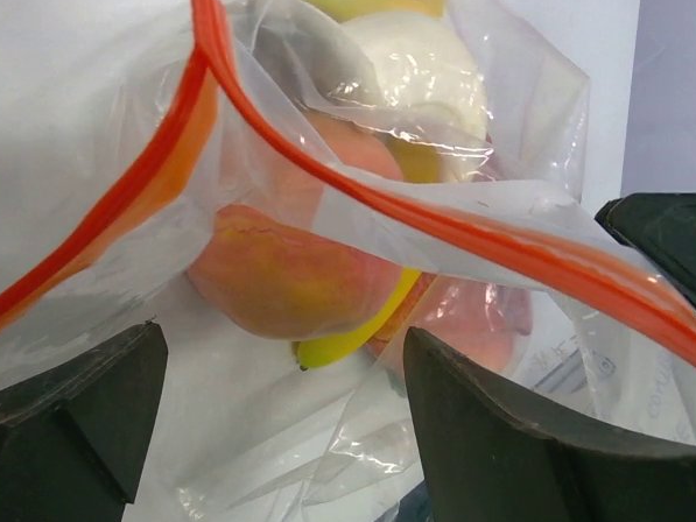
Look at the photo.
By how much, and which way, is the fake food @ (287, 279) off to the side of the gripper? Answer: right: 0.1 centimeters
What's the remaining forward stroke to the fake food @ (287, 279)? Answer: approx. 1.9 centimeters
